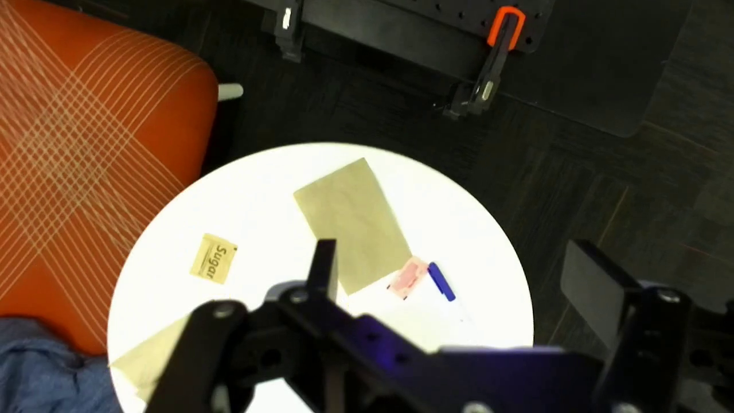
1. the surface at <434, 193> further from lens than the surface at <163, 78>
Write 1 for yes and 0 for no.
0
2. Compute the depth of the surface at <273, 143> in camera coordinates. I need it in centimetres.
approximately 127.2cm
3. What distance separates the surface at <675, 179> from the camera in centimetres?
approximately 138.6cm
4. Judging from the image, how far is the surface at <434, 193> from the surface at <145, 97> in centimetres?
approximately 57.9cm
